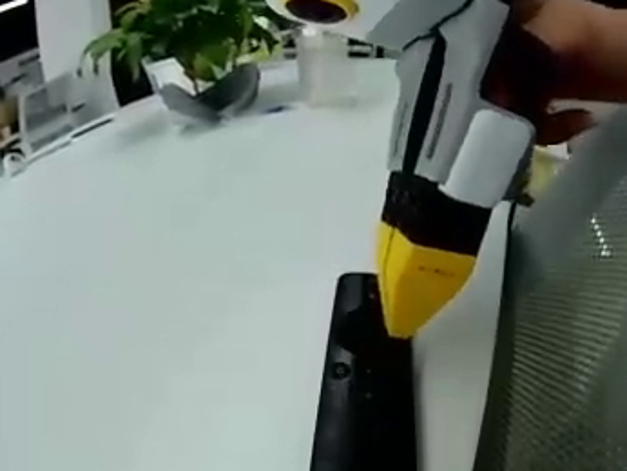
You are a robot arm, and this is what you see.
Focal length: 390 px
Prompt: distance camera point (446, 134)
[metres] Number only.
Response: 0.107

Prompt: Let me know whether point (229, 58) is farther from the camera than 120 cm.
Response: Nope.

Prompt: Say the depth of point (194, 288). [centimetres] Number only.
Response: 22.8

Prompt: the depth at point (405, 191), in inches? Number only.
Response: 5.2

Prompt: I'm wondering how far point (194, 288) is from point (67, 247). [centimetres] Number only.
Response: 17.9

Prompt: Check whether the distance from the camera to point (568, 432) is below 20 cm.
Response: Yep.

